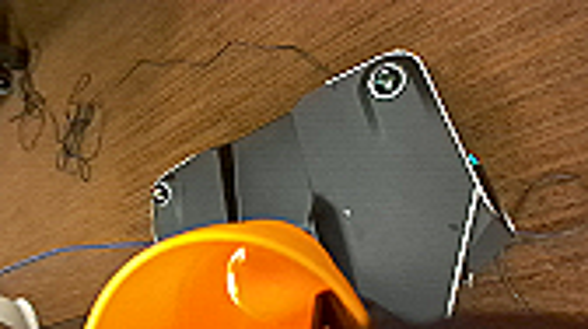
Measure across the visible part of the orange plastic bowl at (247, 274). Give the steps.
Actual size ≈ 9.2 cm
Endpoints: (117, 274), (341, 274)
Size in pixels = 341 − 117 = 224 px
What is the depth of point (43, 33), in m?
1.457
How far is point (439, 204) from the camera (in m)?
0.419
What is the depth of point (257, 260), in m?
0.163
